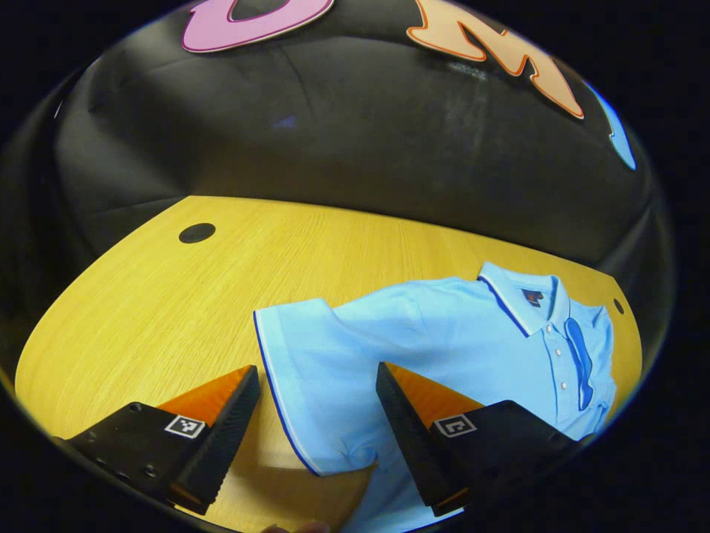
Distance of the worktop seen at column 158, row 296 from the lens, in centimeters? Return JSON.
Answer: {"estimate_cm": 15.5}
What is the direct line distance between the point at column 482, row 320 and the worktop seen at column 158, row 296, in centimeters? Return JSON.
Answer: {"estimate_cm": 29.3}
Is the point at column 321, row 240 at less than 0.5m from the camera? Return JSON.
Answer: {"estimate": true}
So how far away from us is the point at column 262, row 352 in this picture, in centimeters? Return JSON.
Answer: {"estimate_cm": 13.6}
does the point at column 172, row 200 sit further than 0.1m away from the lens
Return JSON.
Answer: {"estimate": true}
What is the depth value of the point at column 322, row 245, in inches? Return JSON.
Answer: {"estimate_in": 9.9}
